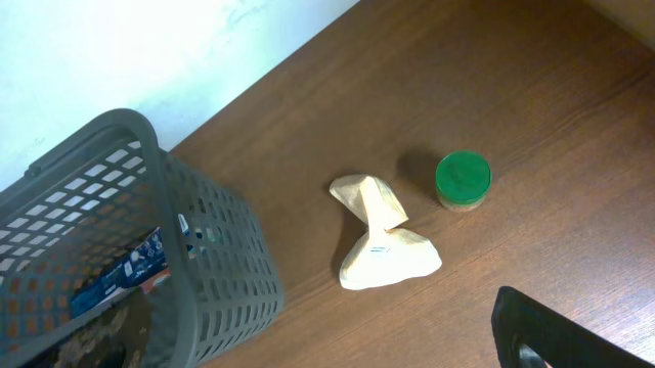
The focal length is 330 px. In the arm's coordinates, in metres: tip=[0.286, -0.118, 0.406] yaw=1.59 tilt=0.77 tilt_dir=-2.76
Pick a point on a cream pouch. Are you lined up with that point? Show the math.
Cream pouch: pixel (384, 250)
Going straight down, the gripper lands at: (420, 284)
Error right in the image ~ -0.039 m
Error up in the image ~ 0.044 m
Image right, in the arm's axes = (cos(yaw), sin(yaw)) = (cos(1.59), sin(1.59)) = (-0.019, 1.000)
Image up, in the arm's axes = (-sin(yaw), cos(yaw)) = (-1.000, -0.019)
Move = error right * image right + error up * image up = -0.039 * (-0.019, 1.000) + 0.044 * (-1.000, -0.019) = (-0.043, -0.040) m
Target = tip + move = (0.286, -0.118) + (-0.043, -0.040) = (0.243, -0.158) m
Length of the move = sqrt((-0.043)**2 + (-0.040)**2) = 0.059 m
Lined up (within 0.02 m)? 0.059 >= 0.02, so no
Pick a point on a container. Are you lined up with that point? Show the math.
Container: pixel (221, 276)
Going straight down, the gripper lands at: (420, 284)
Error right in the image ~ -0.194 m
Error up in the image ~ 0.008 m
Image right, in the arm's axes = (cos(yaw), sin(yaw)) = (cos(1.59), sin(1.59)) = (-0.019, 1.000)
Image up, in the arm's axes = (-sin(yaw), cos(yaw)) = (-1.000, -0.019)
Move = error right * image right + error up * image up = -0.194 * (-0.019, 1.000) + 0.008 * (-1.000, -0.019) = (-0.004, -0.194) m
Target = tip + move = (0.286, -0.118) + (-0.004, -0.194) = (0.282, -0.312) m
Length of the move = sqrt((-0.004)**2 + (-0.194)**2) = 0.194 m
Lined up (within 0.02 m)? 0.194 >= 0.02, so no
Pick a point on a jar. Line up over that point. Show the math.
Jar: pixel (463, 176)
Going straight down, the gripper lands at: (420, 284)
Error right in the image ~ 0.067 m
Error up in the image ~ 0.132 m
Image right, in the arm's axes = (cos(yaw), sin(yaw)) = (cos(1.59), sin(1.59)) = (-0.019, 1.000)
Image up, in the arm's axes = (-sin(yaw), cos(yaw)) = (-1.000, -0.019)
Move = error right * image right + error up * image up = 0.067 * (-0.019, 1.000) + 0.132 * (-1.000, -0.019) = (-0.133, 0.064) m
Target = tip + move = (0.286, -0.118) + (-0.133, 0.064) = (0.153, -0.054) m
Length of the move = sqrt((-0.133)**2 + 0.064**2) = 0.148 m
Lined up before the move (within 0.02 m)? 0.148 >= 0.02, so no
